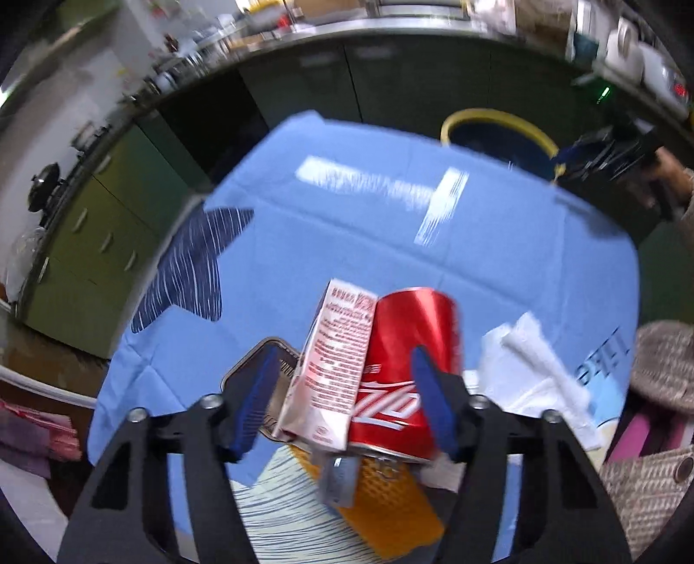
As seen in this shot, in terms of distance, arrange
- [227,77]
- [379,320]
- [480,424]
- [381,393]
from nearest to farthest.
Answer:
1. [480,424]
2. [381,393]
3. [379,320]
4. [227,77]

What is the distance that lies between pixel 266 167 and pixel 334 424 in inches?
13.06

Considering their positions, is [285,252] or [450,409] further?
[285,252]

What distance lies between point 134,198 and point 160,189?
198 millimetres

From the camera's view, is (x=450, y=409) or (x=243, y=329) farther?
(x=243, y=329)

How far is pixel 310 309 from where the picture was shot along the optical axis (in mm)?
248

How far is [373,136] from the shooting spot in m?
0.334

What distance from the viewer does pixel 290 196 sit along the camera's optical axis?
0.314m

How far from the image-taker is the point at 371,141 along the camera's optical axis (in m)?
0.330

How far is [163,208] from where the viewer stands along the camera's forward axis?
1.340 metres

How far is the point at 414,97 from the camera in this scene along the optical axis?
0.628 metres

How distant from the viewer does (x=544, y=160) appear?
355 millimetres

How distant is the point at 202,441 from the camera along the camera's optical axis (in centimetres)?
5.6

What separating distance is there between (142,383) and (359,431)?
0.291 meters

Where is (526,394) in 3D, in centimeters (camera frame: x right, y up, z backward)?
(14.8, -8.9, -16.7)

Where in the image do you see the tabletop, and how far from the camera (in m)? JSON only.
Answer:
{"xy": [391, 243], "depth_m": 0.259}

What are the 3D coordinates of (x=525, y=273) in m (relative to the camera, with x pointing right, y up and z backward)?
(0.173, 0.011, -0.214)

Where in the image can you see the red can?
[404,369]

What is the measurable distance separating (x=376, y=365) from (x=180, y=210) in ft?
5.874
